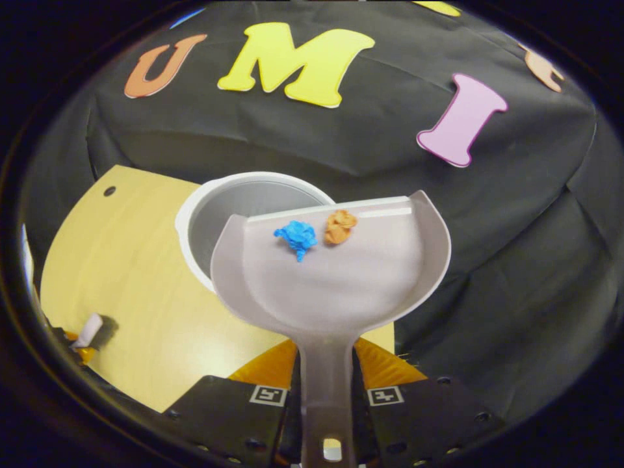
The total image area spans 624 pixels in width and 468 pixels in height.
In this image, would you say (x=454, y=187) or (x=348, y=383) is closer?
(x=348, y=383)

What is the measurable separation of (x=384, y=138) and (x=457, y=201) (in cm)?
30.1

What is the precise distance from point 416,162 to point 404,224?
38.0cm

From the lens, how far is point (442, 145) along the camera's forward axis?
385 mm

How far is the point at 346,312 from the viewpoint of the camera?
14.3 cm

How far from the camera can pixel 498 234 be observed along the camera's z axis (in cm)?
50.4

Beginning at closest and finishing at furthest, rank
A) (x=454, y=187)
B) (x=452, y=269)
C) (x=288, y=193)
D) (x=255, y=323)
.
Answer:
1. (x=255, y=323)
2. (x=288, y=193)
3. (x=454, y=187)
4. (x=452, y=269)

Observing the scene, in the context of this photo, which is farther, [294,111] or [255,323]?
[294,111]

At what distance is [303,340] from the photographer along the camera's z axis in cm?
11.1

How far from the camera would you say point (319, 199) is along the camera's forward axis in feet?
1.072

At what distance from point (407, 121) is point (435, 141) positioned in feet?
0.285

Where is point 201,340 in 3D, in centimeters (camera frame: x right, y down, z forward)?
(-22.5, 23.5, 32.2)

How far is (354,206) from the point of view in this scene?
0.648 feet

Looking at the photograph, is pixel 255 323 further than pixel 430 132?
No

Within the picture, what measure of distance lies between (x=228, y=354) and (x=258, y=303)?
0.282 meters

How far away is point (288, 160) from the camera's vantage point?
0.548 metres

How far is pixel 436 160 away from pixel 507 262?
1.635 ft

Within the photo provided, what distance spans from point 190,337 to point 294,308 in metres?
0.329

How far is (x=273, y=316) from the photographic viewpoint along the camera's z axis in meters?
0.154

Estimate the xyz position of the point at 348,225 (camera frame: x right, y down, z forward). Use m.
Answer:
(0.033, -0.009, 0.184)

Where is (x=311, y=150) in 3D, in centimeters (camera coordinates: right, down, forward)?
(-0.6, -24.9, 51.1)

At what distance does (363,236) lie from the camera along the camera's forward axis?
179 mm

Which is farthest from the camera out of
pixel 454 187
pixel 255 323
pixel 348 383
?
pixel 454 187
